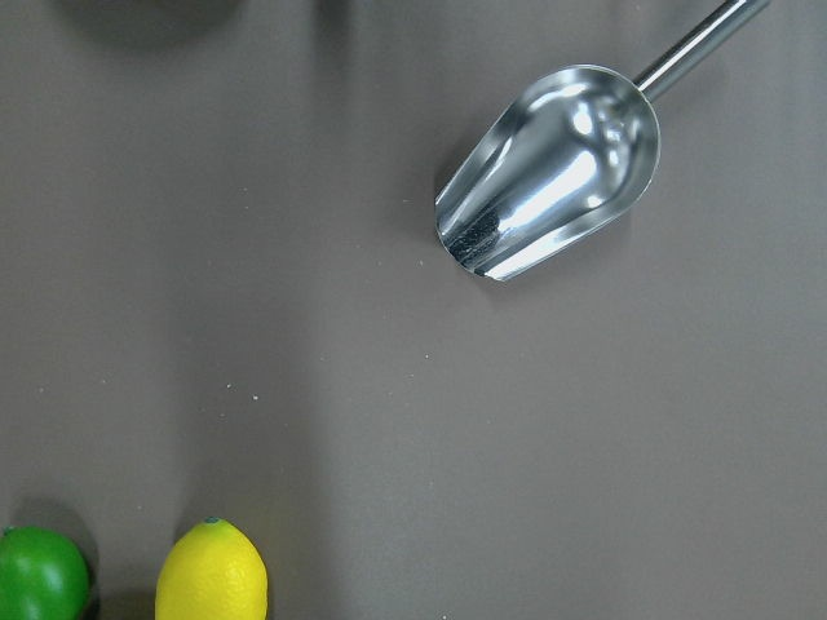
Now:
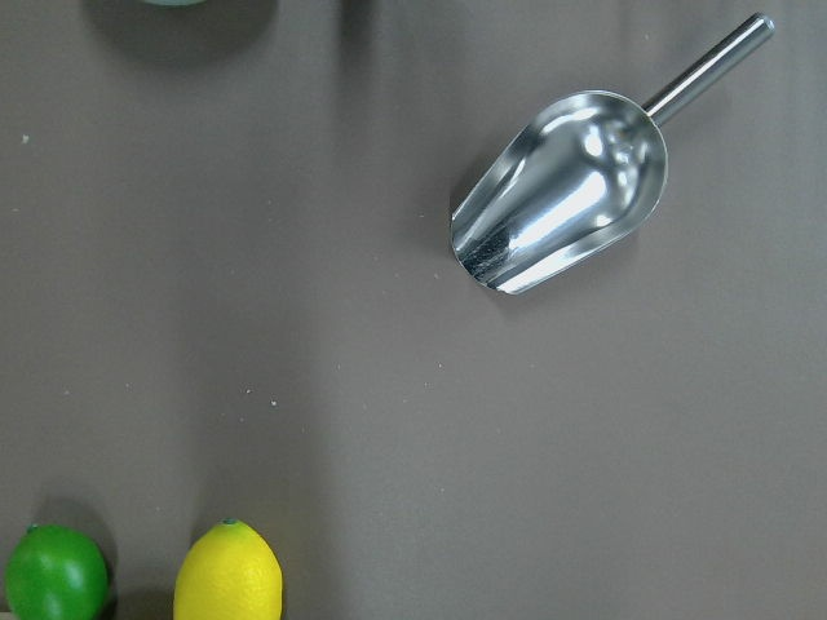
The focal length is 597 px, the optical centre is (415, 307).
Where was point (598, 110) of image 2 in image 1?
[588, 86]
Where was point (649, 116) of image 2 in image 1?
[640, 91]
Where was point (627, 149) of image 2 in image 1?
[618, 126]
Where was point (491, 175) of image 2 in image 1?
[477, 154]
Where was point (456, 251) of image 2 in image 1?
[442, 236]
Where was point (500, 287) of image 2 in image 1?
[488, 273]
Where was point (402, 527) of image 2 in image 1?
[391, 522]
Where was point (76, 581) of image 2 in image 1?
[55, 584]
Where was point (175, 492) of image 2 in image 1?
[155, 491]
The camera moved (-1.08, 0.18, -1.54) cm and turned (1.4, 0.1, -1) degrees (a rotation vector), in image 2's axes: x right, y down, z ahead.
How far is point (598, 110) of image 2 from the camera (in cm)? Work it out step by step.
In image 1: (588, 86)
Lens distortion: small
With the camera's turn undone = (588, 86) rotated by (-1.4, -0.1, 1) degrees = (589, 106)
Parallax in x = 589 - 598 = -9 px, too small to triangulate
Depth ≈ 38.7 cm
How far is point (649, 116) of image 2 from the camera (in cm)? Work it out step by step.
In image 1: (640, 91)
Lens distortion: small
With the camera's turn undone = (640, 91) rotated by (-1.4, -0.1, 1) degrees = (641, 111)
Parallax in x = 641 - 649 = -8 px, too small to triangulate
Depth ≈ 38.3 cm
